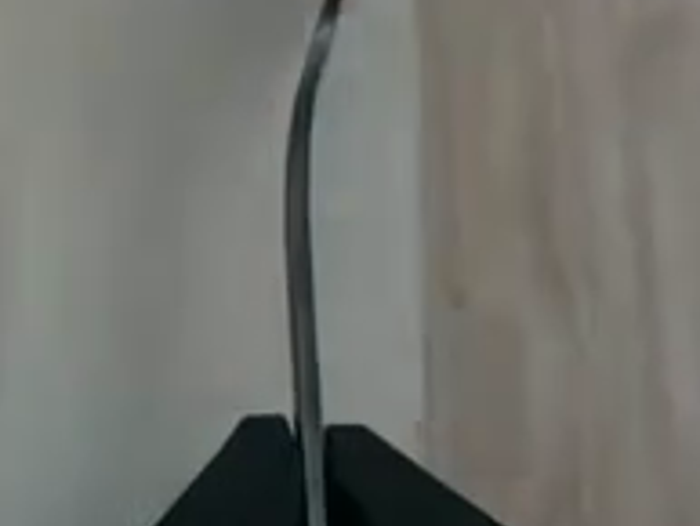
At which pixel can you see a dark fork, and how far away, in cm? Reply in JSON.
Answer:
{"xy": [302, 154], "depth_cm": 13.0}

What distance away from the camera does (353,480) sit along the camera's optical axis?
9.1 centimetres

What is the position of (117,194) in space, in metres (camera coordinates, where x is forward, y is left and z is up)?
(0.121, 0.024, 0.007)

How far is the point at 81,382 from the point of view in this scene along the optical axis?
11.2cm

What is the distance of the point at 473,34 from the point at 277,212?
1.41 inches

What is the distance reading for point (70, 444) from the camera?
109mm

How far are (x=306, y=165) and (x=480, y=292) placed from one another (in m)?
0.02

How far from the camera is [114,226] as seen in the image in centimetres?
11.9

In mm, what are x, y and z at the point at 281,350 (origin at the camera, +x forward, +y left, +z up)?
(119, 7, -9)

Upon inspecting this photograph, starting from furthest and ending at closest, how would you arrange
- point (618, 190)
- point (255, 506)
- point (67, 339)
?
point (618, 190) > point (67, 339) > point (255, 506)

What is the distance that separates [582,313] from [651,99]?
3.2cm

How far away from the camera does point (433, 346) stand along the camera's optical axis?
4.90 inches

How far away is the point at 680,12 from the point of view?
0.507ft

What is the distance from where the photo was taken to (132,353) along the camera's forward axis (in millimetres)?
114

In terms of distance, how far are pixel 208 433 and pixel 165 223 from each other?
0.90 inches

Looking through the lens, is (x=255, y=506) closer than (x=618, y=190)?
Yes

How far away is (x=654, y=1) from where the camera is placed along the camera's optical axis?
154 mm
